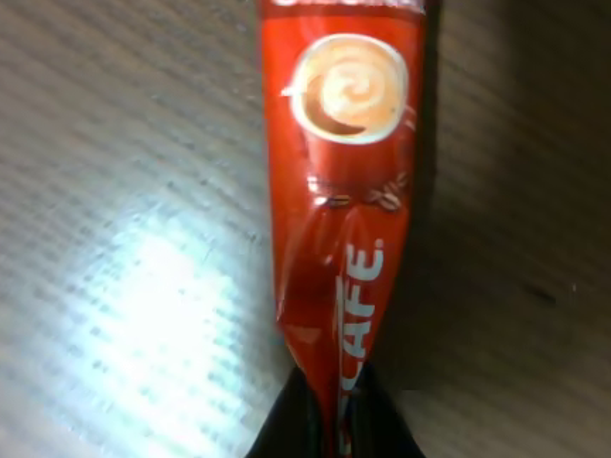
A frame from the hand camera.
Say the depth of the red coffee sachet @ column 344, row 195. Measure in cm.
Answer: Approx. 7.4 cm.
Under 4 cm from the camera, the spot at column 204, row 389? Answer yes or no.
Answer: No.
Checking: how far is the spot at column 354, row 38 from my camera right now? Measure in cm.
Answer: Approx. 7.0 cm.
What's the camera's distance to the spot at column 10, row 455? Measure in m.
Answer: Approx. 0.110 m.
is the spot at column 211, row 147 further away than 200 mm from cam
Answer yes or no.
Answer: No.
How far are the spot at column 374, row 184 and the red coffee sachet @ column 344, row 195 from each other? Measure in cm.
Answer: Approx. 0.5 cm.
